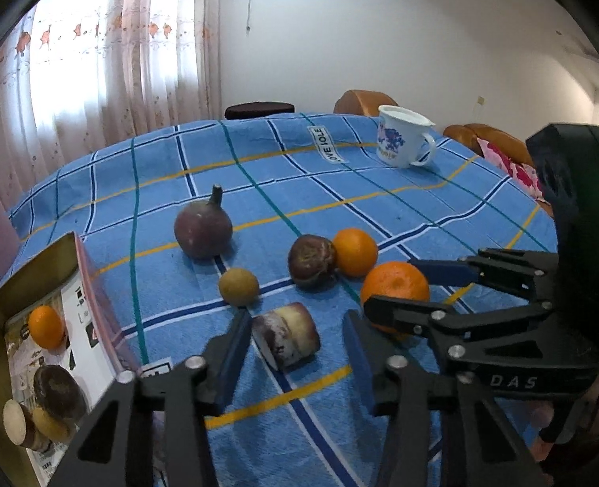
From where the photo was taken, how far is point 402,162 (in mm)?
385

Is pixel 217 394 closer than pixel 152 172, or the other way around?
pixel 217 394

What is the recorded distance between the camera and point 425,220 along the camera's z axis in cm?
25.4

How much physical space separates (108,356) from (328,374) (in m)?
0.12

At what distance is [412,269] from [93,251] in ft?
0.98

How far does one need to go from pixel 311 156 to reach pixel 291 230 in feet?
0.65

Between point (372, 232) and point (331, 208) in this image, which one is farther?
point (331, 208)

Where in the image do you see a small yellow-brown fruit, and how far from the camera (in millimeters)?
(239, 286), 153 millimeters

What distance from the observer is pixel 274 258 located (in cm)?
19.9

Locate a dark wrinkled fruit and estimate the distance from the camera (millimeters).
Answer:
[311,261], 168 millimeters

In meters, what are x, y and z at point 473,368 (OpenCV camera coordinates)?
(0.063, 0.044, 0.062)

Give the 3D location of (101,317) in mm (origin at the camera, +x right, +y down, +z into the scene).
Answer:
(-116, 42, 101)

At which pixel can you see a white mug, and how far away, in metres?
[404, 137], 0.349 metres

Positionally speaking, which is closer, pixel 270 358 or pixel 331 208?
pixel 270 358

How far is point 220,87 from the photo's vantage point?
201.0cm

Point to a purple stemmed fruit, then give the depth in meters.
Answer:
[203, 230], 0.172 meters

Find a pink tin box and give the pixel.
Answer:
[92,297]

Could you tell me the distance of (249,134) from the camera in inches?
13.86

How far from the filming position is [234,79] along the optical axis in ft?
6.54

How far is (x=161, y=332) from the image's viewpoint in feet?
0.45

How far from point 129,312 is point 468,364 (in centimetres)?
20.8

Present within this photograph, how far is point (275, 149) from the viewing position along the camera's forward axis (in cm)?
36.6

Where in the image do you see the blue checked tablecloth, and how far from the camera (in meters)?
(383, 190), 0.305 meters
